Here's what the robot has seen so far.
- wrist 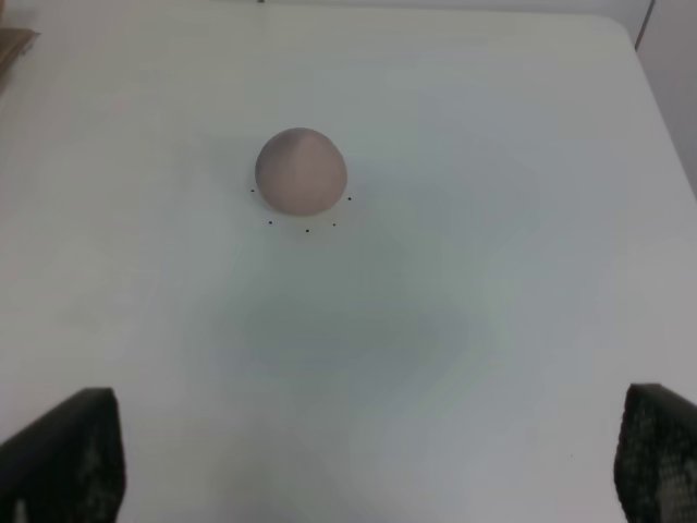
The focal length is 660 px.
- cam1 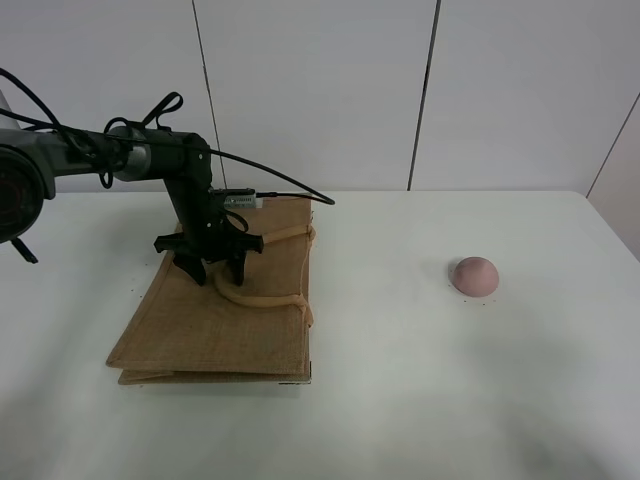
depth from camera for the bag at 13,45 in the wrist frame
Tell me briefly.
The bag at 13,45 in the wrist frame sits about 0.578 metres away.
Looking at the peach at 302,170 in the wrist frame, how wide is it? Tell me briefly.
It's about 0.068 metres across.
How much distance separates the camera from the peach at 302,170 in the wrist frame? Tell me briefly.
That's 0.468 metres.
